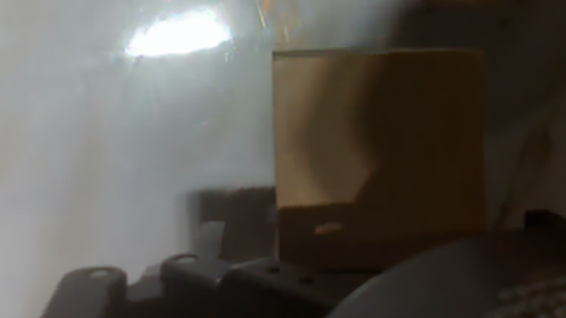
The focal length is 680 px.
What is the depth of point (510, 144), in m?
0.248
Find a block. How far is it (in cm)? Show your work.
Pixel: (376, 111)
Edge pixels: (278, 161), (482, 158)
Size in the image = √((482 − 278)² + (161 − 158)²) = 204 px
True size ≈ 5.7 cm
Depth = focal length × true size / size in the image = 680 × 5.7 / 204 = 19.0 cm
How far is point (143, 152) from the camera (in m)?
0.251
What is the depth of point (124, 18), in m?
0.249
